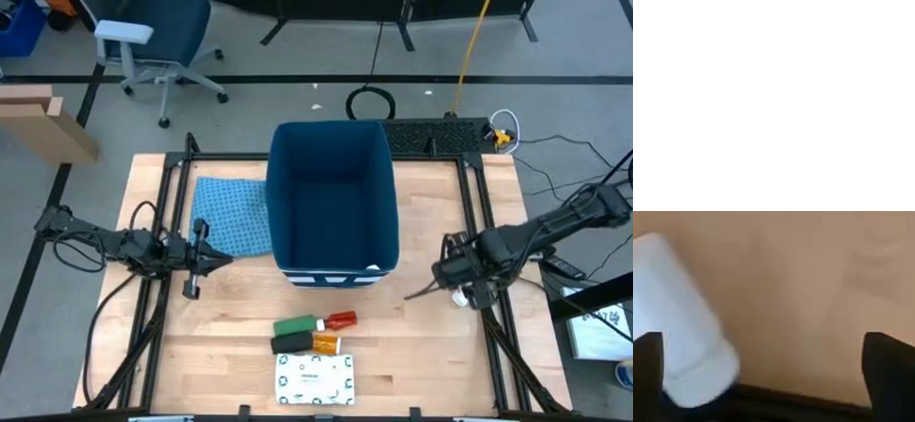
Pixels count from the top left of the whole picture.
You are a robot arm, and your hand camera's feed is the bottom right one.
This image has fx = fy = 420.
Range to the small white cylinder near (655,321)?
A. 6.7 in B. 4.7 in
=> A
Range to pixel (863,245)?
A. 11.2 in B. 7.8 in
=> B
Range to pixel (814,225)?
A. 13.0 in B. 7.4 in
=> B
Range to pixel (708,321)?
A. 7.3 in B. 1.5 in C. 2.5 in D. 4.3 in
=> A
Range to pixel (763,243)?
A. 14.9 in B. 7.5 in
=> B
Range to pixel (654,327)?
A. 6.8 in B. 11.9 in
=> A
